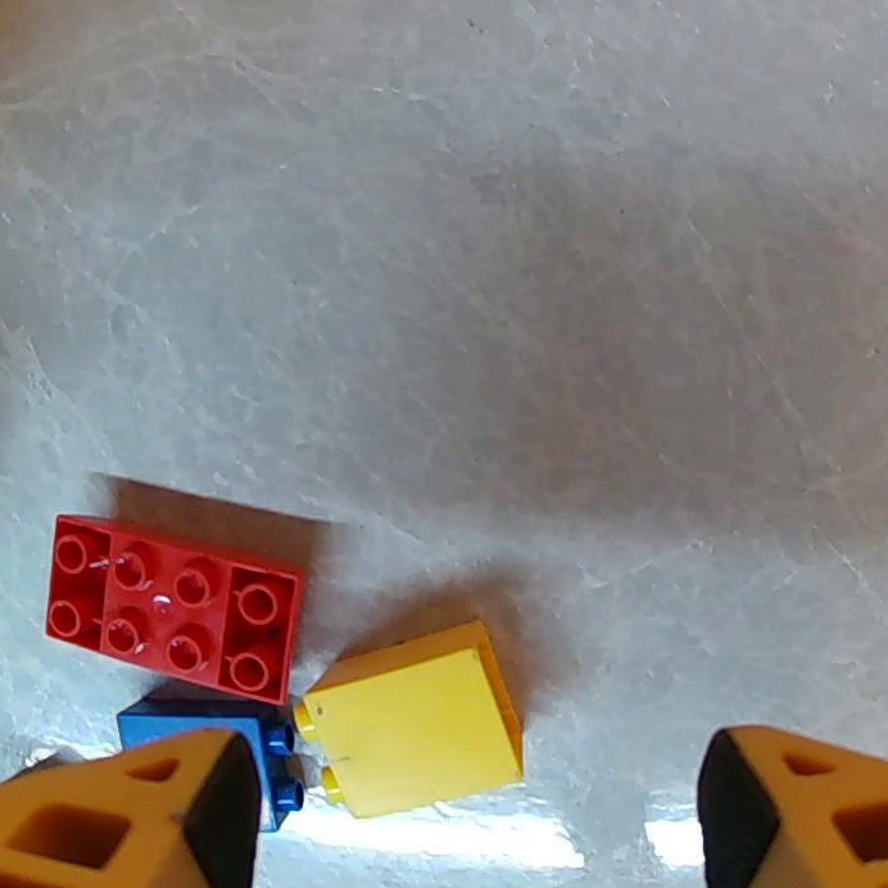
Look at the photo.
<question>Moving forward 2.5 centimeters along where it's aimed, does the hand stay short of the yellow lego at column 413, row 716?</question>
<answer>Yes.</answer>
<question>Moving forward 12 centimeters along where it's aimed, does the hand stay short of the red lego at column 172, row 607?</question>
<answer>No.</answer>
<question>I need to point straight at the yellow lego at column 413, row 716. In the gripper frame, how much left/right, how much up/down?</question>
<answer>Shift 1.1 centimeters to the left and 6.4 centimeters down.</answer>
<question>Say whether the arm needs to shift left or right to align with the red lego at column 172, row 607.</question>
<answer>Left.</answer>
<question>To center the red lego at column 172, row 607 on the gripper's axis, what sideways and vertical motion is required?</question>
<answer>The alignment correction needed for the red lego at column 172, row 607 in the gripper frame is 6.7 centimeters to the left and 5.8 centimeters down.</answer>
